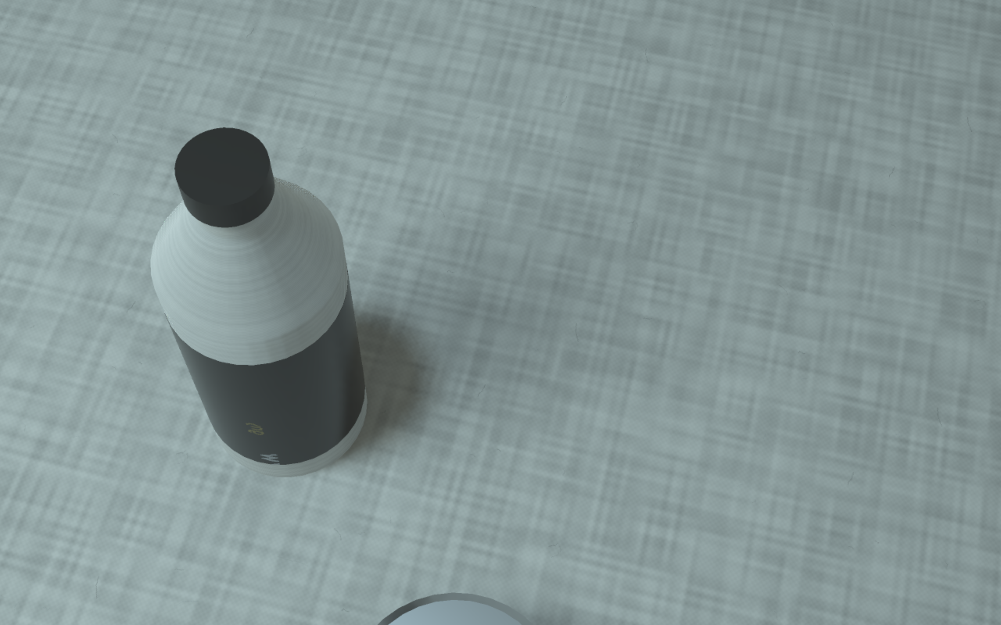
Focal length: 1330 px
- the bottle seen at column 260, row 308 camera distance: 45.1cm
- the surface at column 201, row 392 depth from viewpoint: 52.3cm
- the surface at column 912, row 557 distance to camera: 56.2cm
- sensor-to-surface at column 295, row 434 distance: 53.3cm
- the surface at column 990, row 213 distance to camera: 64.4cm
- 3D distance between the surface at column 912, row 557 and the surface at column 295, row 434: 26.3cm
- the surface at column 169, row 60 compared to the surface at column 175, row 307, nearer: the surface at column 175, row 307
